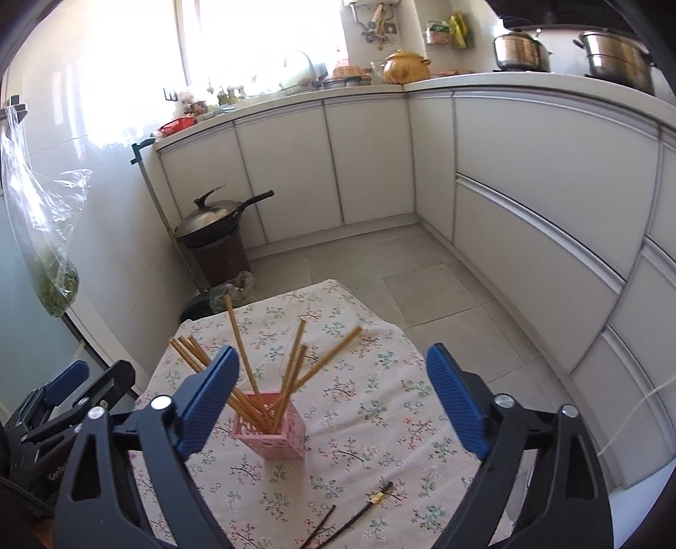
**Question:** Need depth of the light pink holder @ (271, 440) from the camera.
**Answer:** 28.1 centimetres.

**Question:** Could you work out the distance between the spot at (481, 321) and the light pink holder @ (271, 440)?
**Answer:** 78.2 centimetres.

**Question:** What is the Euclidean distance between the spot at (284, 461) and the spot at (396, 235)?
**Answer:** 121.0 centimetres.

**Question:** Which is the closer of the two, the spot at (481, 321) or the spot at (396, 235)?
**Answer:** The spot at (481, 321).

